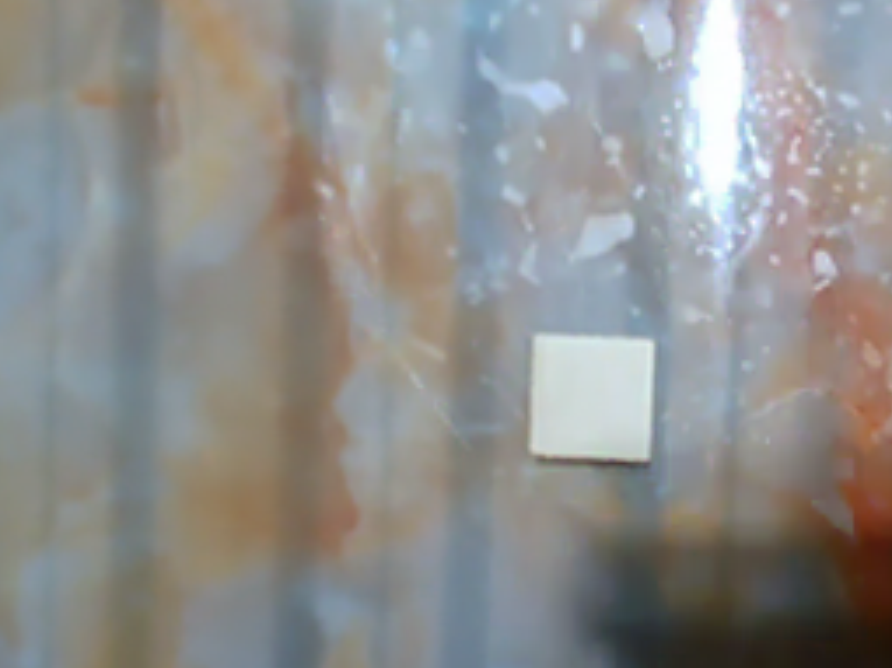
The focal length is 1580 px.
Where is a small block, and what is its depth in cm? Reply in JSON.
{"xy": [592, 400], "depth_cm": 38.4}
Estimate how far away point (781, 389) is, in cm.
41.0
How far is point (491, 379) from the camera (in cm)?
41.4
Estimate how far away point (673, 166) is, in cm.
40.7
